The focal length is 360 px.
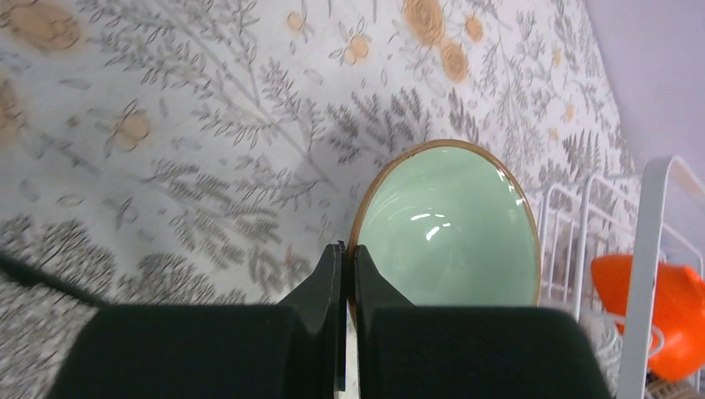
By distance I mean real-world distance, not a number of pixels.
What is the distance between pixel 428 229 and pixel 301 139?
0.09 meters

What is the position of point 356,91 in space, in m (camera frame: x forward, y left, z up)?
(0.213, -0.001, 0.067)

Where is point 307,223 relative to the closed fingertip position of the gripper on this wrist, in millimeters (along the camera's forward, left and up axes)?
(46, 23, 8)

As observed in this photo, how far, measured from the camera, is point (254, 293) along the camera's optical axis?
178 millimetres

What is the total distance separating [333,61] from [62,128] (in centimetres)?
13.2

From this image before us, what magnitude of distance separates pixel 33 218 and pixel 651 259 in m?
0.27

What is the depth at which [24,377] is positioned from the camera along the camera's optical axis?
129mm

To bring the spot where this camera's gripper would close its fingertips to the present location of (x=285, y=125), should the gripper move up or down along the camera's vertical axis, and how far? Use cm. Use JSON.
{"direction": "up", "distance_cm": 6.0}

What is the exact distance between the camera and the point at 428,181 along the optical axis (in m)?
0.18

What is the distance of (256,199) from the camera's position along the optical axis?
0.585ft

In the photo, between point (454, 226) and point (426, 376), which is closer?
point (426, 376)

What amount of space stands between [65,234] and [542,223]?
1.149 feet

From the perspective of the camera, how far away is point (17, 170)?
0.418 ft

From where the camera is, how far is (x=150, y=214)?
0.498 feet

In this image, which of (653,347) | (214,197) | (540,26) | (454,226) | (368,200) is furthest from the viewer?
(540,26)

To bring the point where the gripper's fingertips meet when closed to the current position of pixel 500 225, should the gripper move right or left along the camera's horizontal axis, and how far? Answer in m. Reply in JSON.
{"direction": "right", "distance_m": 0.086}

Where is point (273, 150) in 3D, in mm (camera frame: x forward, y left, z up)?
(183, 42, 27)

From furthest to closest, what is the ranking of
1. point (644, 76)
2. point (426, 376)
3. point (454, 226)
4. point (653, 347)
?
point (644, 76)
point (653, 347)
point (454, 226)
point (426, 376)

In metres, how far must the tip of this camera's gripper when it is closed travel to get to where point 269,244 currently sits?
0.05

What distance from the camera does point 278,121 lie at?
7.27 inches

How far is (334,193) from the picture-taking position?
20.5 centimetres

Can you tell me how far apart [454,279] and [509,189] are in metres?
0.06

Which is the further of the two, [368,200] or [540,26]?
[540,26]

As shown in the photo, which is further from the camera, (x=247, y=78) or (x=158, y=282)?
(x=247, y=78)

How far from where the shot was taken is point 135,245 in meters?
0.15

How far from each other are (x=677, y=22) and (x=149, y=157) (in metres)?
0.48

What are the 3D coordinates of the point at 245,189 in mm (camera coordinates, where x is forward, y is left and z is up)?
(175, 53, 7)
